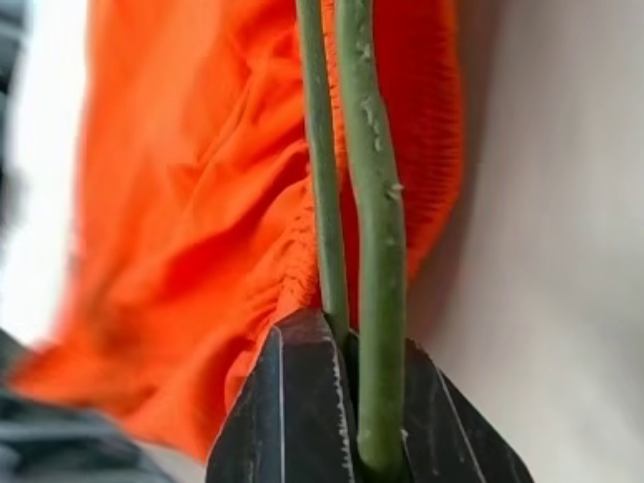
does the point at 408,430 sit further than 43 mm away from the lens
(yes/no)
Yes
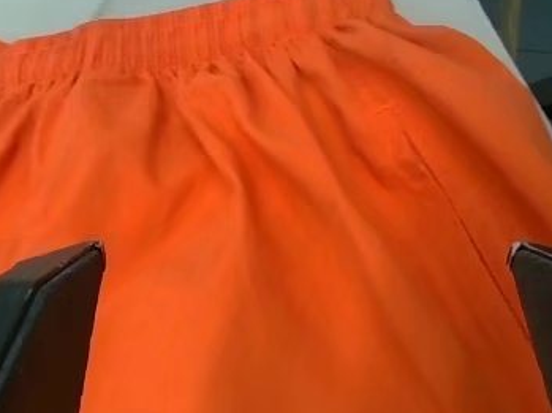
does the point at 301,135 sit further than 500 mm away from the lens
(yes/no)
No
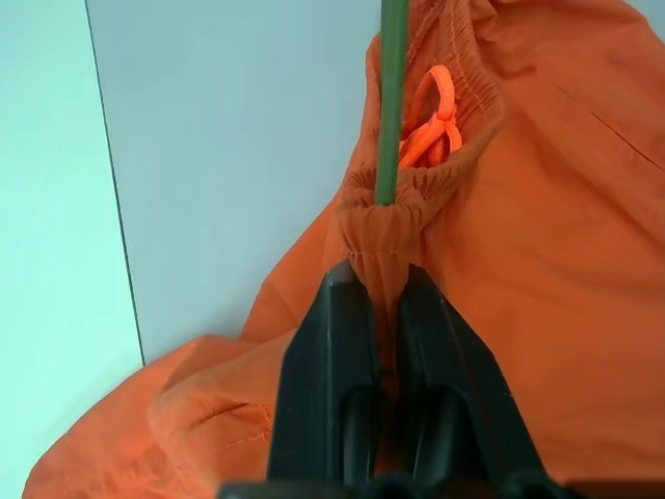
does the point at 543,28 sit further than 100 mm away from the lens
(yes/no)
Yes
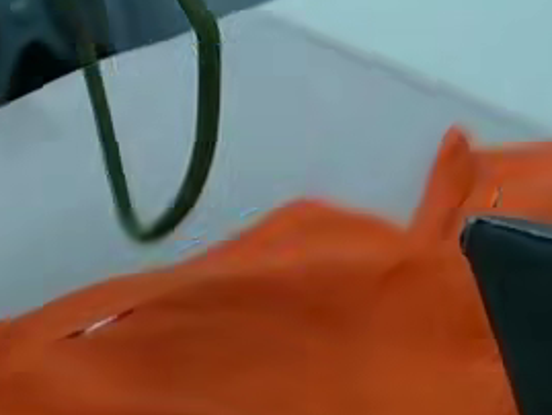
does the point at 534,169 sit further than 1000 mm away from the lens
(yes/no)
No
